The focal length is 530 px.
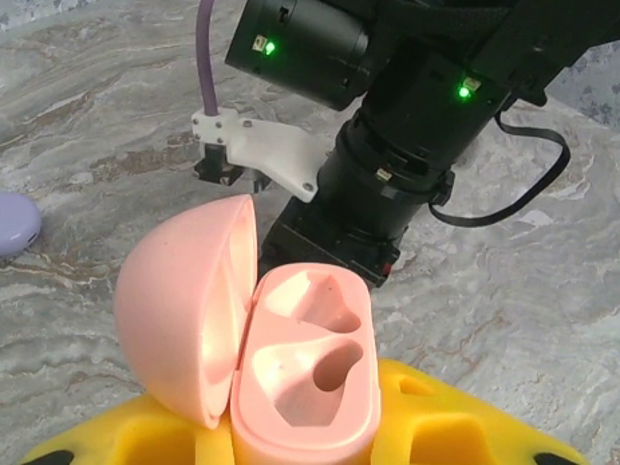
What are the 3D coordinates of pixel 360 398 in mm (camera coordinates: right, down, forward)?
(7, 22, 72)

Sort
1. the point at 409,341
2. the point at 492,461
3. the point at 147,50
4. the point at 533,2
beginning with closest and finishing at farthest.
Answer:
the point at 492,461
the point at 533,2
the point at 409,341
the point at 147,50

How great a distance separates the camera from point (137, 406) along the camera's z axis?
7.3 cm

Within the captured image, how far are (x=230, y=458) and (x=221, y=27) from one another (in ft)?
1.95

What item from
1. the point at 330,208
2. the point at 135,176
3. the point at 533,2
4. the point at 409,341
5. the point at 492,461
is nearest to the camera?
the point at 492,461

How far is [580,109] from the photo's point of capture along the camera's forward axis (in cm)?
71.6

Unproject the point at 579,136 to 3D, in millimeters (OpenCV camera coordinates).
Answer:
(311, -112, 608)

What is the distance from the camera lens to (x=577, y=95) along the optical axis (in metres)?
0.71

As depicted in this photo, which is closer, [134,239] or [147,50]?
[134,239]

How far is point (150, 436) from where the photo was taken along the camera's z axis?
2.75 inches

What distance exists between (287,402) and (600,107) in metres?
0.76

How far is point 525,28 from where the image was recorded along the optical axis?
0.19 m

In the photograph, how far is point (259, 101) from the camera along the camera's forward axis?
20.40 inches

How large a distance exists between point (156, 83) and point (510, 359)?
1.295 ft

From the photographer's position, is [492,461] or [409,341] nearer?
[492,461]

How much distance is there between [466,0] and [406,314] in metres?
0.24

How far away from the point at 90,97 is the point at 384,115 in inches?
13.07

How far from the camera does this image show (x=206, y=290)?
64mm

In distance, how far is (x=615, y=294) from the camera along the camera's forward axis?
458mm

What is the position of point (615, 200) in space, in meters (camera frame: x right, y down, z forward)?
(0.313, -0.033, 0.545)

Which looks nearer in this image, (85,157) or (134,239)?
(134,239)

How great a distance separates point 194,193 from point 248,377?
36.4 cm

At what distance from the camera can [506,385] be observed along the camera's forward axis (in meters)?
0.38
